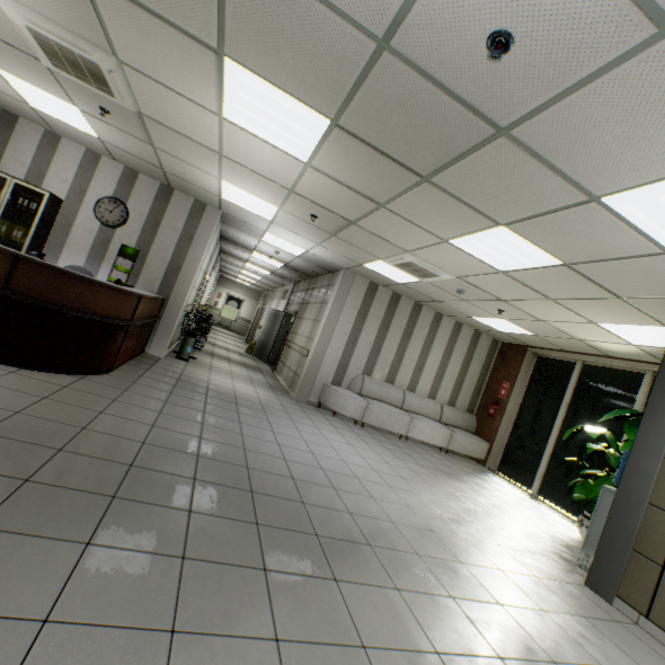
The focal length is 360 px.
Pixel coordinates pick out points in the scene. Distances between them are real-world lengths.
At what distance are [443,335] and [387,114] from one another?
7.34 m

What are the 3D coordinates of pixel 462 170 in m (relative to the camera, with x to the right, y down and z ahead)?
(1.14, -1.41, 3.13)

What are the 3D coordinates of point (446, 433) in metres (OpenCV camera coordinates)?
(2.79, 2.46, 8.68)

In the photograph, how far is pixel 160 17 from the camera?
2770mm

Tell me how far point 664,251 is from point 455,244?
2.09m

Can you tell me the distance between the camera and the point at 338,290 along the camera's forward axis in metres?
8.50

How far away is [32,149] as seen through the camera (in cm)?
665

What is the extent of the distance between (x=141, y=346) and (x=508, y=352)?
8.84 m

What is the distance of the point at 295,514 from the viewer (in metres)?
3.08

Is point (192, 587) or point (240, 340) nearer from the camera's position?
point (192, 587)

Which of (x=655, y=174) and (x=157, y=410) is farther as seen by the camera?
(x=157, y=410)

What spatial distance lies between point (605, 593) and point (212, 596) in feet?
13.6

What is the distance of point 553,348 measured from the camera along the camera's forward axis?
843 cm

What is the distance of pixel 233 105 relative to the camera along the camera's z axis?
3.53 meters

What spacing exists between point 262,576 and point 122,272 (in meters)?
6.77

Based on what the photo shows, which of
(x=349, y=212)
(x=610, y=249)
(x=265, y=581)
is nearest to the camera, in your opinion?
(x=265, y=581)

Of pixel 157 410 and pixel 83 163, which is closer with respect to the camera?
pixel 157 410

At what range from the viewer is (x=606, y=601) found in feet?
11.9

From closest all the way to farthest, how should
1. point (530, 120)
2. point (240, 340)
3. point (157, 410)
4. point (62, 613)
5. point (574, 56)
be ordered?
1. point (62, 613)
2. point (574, 56)
3. point (530, 120)
4. point (157, 410)
5. point (240, 340)

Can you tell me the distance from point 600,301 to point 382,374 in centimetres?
510

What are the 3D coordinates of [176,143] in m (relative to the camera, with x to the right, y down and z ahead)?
(-2.13, -2.58, 5.01)

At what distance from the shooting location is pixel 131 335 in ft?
18.4

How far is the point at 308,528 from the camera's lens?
2936mm
